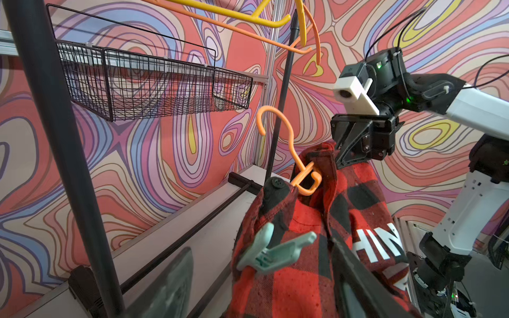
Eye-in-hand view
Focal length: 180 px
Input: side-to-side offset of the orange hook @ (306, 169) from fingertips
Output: 6.4 cm to the right
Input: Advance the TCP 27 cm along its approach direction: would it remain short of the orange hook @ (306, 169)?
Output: no
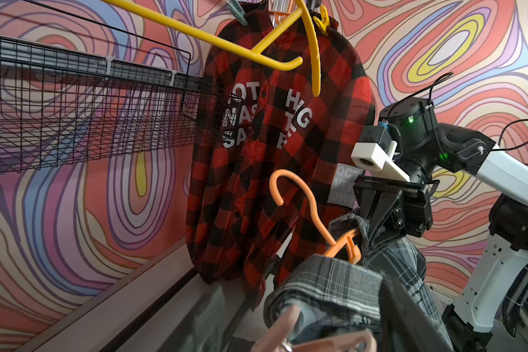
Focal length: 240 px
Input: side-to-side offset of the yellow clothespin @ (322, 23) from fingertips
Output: 5.4 cm to the right
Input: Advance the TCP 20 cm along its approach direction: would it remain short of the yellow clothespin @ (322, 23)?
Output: yes
